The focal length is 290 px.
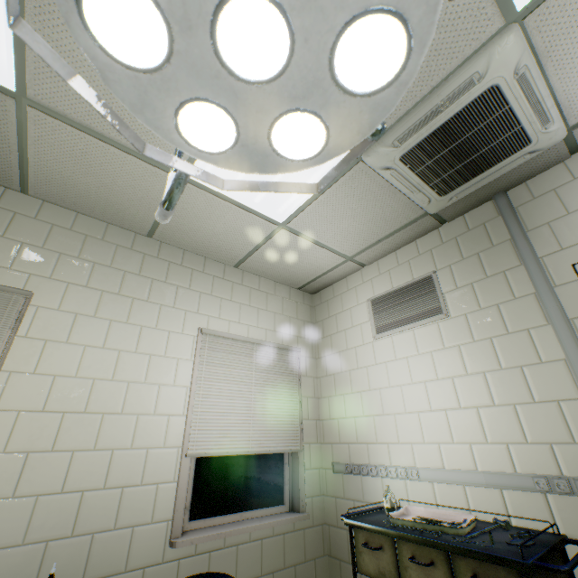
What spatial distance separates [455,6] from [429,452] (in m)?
2.99

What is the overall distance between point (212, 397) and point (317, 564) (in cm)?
195

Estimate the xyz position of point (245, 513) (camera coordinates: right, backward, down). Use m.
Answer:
(-0.41, -2.71, 2.11)

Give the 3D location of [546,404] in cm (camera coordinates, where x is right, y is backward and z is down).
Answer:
(174, -196, 78)

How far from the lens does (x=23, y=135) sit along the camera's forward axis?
2.00 m

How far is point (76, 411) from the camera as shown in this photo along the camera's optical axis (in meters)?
2.16

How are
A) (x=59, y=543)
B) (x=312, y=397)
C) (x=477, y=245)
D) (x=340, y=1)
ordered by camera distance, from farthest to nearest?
(x=312, y=397)
(x=477, y=245)
(x=59, y=543)
(x=340, y=1)

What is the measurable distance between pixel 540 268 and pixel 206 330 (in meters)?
2.90

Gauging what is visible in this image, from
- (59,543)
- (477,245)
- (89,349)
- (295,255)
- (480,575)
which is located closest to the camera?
(480,575)

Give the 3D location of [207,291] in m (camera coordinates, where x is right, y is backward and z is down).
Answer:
(-0.91, -3.23, 0.03)

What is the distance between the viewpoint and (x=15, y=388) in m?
2.01

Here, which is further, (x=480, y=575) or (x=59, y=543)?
(x=59, y=543)

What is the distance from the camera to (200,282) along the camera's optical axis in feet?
10.5

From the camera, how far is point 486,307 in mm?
2406

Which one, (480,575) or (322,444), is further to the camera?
(322,444)

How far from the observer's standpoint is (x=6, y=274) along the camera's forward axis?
2.21 m

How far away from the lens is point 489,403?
2.21 metres

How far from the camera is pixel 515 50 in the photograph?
5.08 feet

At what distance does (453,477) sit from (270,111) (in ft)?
9.08

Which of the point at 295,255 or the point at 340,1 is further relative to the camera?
the point at 295,255

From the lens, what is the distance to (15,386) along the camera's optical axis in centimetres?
201

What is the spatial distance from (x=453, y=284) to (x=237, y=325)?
88.8 inches

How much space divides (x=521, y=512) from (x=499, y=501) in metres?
0.12
